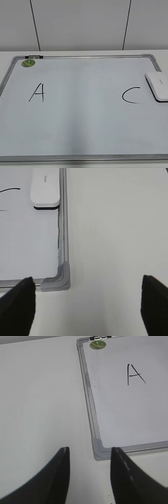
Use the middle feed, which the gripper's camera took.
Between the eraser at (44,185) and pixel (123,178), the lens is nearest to the eraser at (44,185).
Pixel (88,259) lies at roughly 380 mm from the camera.
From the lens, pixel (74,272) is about 362 mm away.
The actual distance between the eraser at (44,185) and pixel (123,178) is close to 212 mm.
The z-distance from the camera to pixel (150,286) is 105 mm.
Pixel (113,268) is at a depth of 370 mm.
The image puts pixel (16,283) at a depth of 334 mm.
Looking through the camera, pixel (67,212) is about 441 mm away.
